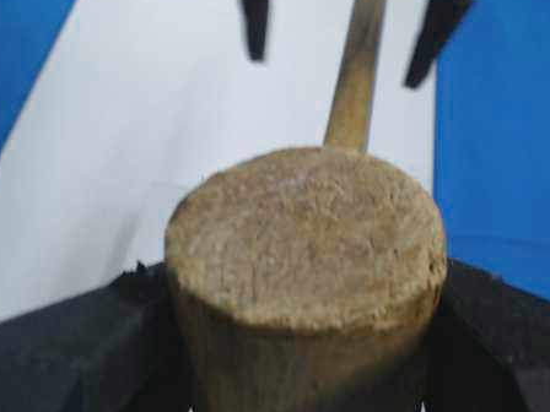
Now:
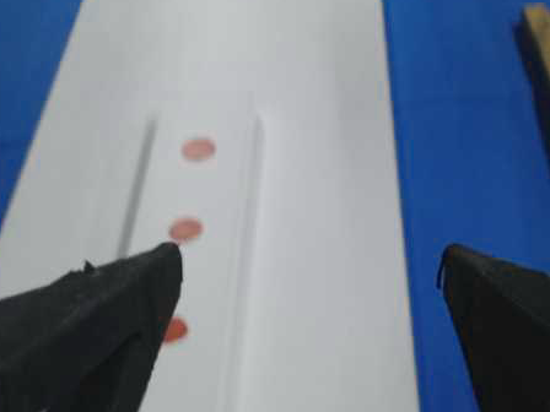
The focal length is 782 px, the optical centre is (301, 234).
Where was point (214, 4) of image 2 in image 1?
[233, 57]
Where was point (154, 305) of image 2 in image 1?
on the gripper
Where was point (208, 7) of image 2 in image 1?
[224, 61]
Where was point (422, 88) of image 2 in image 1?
[471, 232]
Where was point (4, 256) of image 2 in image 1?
out of view
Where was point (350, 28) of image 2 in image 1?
[393, 128]
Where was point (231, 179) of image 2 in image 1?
hidden
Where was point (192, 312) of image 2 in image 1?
out of view
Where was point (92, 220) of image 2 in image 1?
hidden
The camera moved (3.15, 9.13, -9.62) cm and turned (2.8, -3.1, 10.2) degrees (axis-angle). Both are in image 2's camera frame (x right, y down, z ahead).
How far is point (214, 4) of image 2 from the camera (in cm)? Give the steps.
In image 1: (233, 57)
Lens distortion: small
Without the rotation = (233, 57) rotated by (-2.8, 3.1, -10.2) degrees = (249, 108)
Disparity in y = 108 − 4 = 104 px
Pixels from centre = 108 − 234 = -126 px
Depth = (focal length × move down − pixels from centre × move ahead) / disparity = (782 × 9.13 − (-126) × (-9.62)) / 104 = (7139.66 − 1212.12) / 104 = 5927.54 / 104 = 57.0 cm
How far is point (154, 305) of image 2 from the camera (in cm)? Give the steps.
In image 1: it moves with the camera, so can't triangulate
Estimated depth ≈ 14.9 cm
